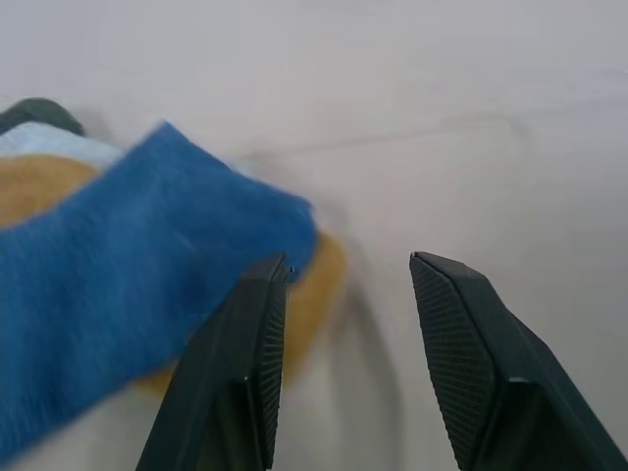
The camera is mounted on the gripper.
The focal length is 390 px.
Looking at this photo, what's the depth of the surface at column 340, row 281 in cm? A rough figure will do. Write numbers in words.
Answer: Twelve centimetres.
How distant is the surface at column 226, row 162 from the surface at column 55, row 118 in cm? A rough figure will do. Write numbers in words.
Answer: Ten centimetres.
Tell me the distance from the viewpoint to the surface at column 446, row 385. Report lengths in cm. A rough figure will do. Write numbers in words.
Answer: Eight centimetres.
